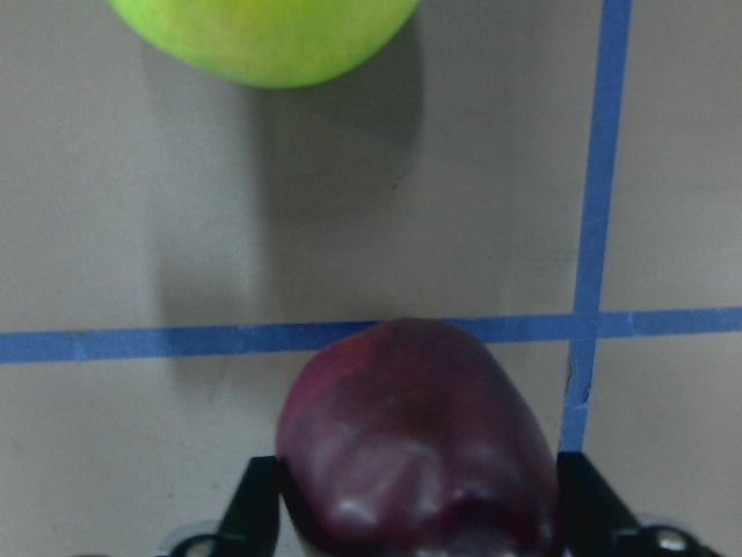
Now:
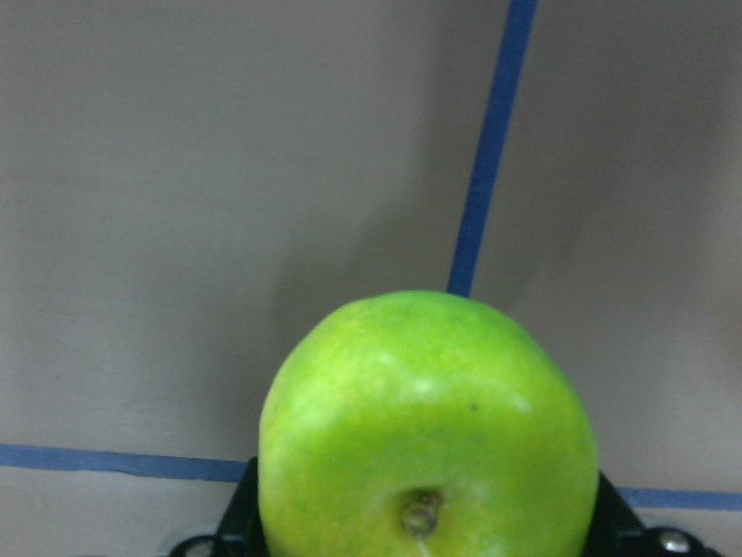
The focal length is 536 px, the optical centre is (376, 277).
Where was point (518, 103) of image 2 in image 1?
out of view
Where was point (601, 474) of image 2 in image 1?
on the gripper
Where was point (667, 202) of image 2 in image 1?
out of view
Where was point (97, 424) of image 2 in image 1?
out of view
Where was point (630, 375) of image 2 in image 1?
out of view
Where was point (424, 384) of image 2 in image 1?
out of view
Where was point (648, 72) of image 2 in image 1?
out of view
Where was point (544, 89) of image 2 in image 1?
out of view
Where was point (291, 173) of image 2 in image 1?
out of view
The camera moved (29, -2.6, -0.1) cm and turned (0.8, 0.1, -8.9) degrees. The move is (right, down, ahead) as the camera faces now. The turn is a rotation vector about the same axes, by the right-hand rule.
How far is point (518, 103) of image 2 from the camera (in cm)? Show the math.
Match in image 1: out of view, so can't triangulate
Estimated depth ≈ 20.0 cm
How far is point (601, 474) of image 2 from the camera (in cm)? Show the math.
Match in image 1: it moves with the camera, so can't triangulate
Estimated depth ≈ 13.6 cm
